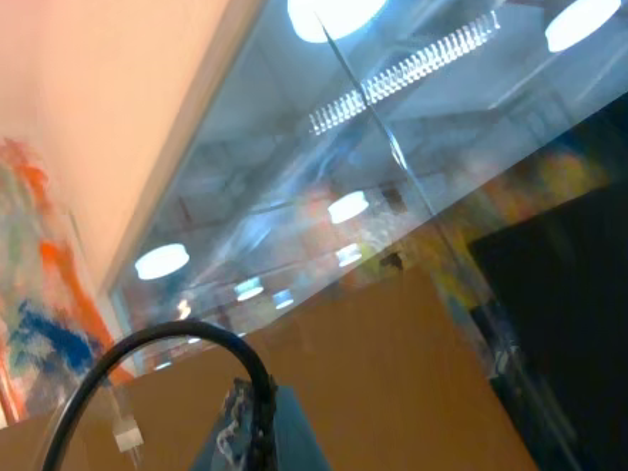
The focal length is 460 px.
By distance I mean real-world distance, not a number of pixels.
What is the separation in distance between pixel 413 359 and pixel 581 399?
242mm

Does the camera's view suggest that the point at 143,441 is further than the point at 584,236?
No

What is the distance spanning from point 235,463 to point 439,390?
51.9cm

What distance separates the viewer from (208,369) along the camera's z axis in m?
0.41

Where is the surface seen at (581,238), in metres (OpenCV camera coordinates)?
(0.364, 0.004, 0.665)

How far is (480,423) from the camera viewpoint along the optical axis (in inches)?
21.50

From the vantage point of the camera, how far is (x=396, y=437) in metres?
0.48

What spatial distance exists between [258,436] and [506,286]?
0.67 metres

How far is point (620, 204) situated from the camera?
0.67 meters

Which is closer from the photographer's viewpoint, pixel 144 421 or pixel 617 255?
pixel 144 421

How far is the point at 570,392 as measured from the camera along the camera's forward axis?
613 millimetres

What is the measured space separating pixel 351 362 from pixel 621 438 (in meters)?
0.36

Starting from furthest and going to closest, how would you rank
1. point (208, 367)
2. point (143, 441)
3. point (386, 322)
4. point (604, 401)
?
point (604, 401) > point (386, 322) > point (208, 367) > point (143, 441)

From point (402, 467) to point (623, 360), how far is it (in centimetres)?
33.8

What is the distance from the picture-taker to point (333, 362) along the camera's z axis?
48.3cm

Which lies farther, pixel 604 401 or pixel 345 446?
pixel 604 401

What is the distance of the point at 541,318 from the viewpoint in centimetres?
64.9

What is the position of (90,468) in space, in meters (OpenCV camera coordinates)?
(-0.170, 0.178, 0.333)

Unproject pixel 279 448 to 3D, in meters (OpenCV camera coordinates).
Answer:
(-0.005, 0.031, 0.066)

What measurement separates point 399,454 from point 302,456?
1.491ft

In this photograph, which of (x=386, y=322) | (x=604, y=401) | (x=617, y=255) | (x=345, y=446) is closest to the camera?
(x=345, y=446)

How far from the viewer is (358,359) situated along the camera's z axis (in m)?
0.50

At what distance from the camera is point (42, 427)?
336mm
